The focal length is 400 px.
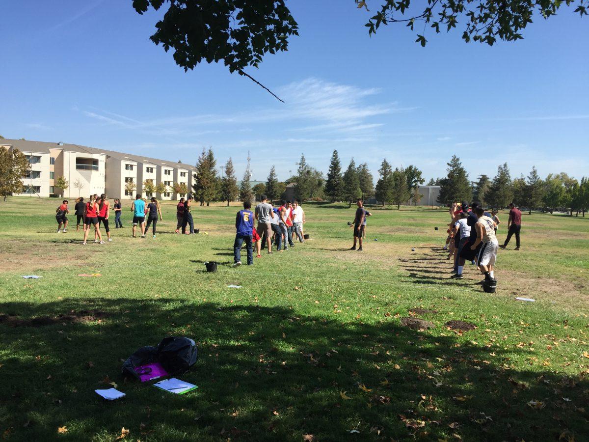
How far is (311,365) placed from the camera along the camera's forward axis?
4.88 metres

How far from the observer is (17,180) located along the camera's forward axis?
53.0m

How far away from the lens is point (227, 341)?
557 cm

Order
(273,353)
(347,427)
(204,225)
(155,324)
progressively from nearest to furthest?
(347,427) → (273,353) → (155,324) → (204,225)

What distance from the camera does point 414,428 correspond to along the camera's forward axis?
11.7 feet

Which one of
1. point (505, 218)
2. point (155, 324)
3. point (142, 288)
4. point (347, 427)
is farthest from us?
point (505, 218)

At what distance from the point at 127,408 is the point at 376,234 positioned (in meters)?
22.7

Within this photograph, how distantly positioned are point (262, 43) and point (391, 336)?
4571mm

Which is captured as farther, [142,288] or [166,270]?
[166,270]

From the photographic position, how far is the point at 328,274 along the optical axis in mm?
11102

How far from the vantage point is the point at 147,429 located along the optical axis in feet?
11.4

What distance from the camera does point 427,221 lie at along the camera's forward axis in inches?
1575

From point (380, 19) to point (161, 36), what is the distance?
3.28 meters

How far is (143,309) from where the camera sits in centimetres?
698

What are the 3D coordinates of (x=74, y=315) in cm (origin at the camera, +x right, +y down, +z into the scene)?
(-358, 153, 651)

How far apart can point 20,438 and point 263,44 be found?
501 centimetres

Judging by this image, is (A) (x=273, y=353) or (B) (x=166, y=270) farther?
(B) (x=166, y=270)

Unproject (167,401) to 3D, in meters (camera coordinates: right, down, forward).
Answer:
(-1.26, 1.79, 3.95)

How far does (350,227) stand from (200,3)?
82.4 feet

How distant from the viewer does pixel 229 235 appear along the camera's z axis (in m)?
21.9

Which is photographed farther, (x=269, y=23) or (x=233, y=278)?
(x=233, y=278)

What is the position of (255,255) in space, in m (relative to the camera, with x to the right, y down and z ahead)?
(-1.38, 1.24, 14.34)

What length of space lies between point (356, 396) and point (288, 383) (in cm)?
74
